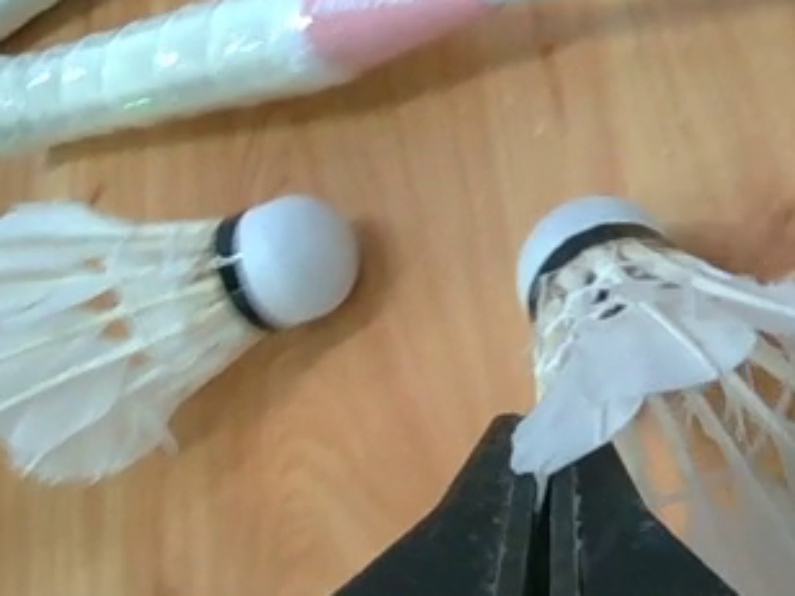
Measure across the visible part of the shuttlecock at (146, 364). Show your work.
Physical size ≈ 5.1 cm
Endpoints: (143, 226), (148, 453)
Size in the image = √((148 - 143)² + (453 - 226)²) = 227 px
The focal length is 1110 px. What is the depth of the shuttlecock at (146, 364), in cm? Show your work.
Distance = focal length × physical size / size in the image = 1110 × 5.1 / 227 = 24.9 cm
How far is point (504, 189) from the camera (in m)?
0.220
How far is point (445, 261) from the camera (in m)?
0.226
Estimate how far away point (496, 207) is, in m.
0.220
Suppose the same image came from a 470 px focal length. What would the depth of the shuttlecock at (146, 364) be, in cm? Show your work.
Distance = focal length × physical size / size in the image = 470 × 5.1 / 227 = 10.6 cm
